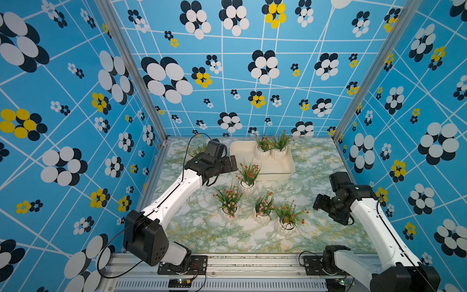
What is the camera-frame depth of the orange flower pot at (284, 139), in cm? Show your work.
Real span ≈ 10.6 cm
Edges: (276, 144), (291, 134)
Apparent span = √((291 − 276)² + (144 − 134)²) = 18 px
Focal length ≈ 180 px
Distance = focal length × real span ÷ apparent span = 180 × 10.6 ÷ 18 = 106.0 cm
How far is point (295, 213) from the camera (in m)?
0.770
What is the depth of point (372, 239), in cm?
46.8
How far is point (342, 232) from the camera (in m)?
0.840
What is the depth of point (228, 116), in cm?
115.0
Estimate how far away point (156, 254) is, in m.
0.434
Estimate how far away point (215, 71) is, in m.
0.924
